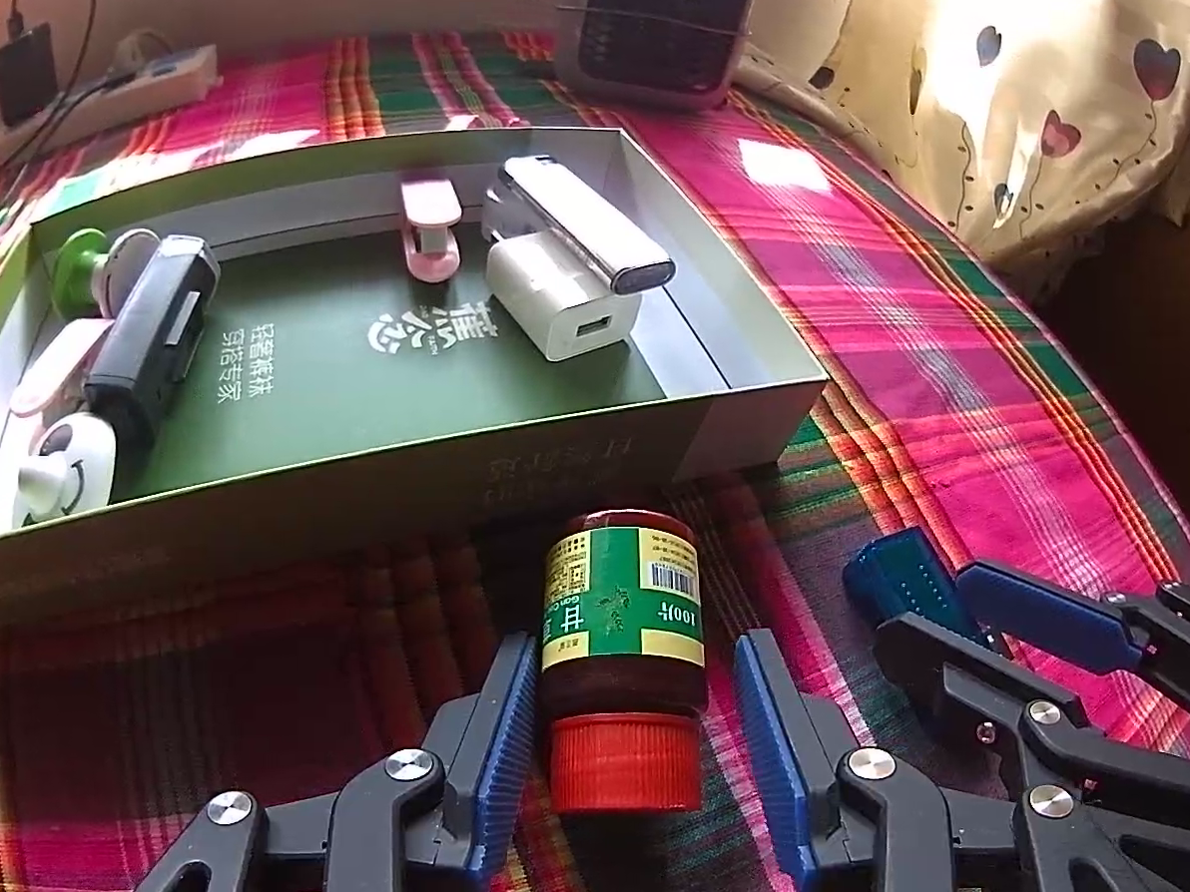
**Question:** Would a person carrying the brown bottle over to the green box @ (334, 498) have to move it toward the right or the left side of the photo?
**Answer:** left

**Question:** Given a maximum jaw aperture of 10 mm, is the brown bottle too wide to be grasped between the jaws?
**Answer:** yep

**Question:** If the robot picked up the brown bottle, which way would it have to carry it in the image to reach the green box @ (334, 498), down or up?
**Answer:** up

